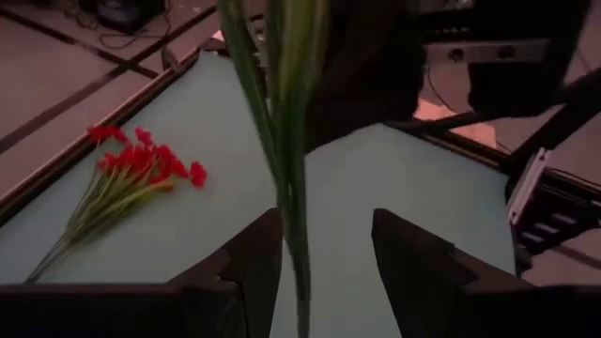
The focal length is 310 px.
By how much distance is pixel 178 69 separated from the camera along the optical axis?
2.109 ft

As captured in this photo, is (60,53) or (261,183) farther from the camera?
(60,53)

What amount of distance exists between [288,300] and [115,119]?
42.8 centimetres

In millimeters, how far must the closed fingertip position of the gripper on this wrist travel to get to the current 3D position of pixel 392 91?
81

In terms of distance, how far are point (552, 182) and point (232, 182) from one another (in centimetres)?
69.1

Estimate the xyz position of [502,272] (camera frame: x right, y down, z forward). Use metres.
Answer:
(0.042, 0.021, 0.062)

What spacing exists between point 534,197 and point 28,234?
91.1 centimetres

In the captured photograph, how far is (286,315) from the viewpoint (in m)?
0.40

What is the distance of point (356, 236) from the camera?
49.1 centimetres

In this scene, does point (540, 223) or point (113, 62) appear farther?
point (113, 62)

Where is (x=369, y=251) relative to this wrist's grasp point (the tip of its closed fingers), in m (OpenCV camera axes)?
(0.095, 0.106, 0.369)

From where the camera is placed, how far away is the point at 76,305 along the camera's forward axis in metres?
0.04

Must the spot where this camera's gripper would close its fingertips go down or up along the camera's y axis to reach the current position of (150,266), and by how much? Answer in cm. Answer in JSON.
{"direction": "down", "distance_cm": 10.7}

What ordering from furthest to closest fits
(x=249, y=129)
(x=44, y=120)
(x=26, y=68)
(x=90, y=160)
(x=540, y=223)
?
(x=26, y=68), (x=44, y=120), (x=540, y=223), (x=249, y=129), (x=90, y=160)

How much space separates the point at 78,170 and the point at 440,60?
52.8 cm

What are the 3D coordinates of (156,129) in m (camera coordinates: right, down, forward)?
(-0.265, -0.078, 0.549)

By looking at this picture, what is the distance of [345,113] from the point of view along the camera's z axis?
0.14m

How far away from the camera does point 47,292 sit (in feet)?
0.12

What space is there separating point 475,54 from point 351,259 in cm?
37.5

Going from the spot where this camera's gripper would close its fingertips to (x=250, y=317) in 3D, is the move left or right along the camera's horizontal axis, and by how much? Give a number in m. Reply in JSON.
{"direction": "left", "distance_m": 0.021}

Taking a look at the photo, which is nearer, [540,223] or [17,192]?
[17,192]

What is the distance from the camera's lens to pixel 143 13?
7.294ft

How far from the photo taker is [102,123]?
0.51 m

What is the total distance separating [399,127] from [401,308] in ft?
2.09

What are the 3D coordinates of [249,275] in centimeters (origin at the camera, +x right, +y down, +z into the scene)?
(-1.1, 2.1, 6.3)

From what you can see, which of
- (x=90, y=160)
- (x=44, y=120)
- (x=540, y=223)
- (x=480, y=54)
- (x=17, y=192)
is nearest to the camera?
(x=480, y=54)

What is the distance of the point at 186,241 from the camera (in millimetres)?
432
